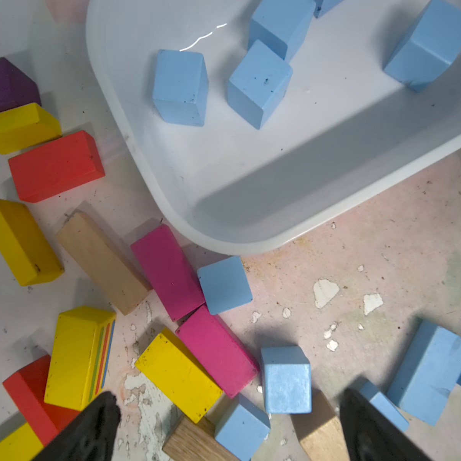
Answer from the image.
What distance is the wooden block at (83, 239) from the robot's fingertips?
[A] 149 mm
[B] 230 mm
A
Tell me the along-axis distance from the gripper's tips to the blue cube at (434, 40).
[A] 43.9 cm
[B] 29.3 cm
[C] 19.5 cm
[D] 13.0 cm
D
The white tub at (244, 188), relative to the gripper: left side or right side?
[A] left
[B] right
B
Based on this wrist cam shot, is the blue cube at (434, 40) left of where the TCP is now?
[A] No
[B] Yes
A
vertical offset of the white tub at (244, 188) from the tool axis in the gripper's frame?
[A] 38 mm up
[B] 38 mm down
A
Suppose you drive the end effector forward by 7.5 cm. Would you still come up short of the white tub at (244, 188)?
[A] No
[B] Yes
B
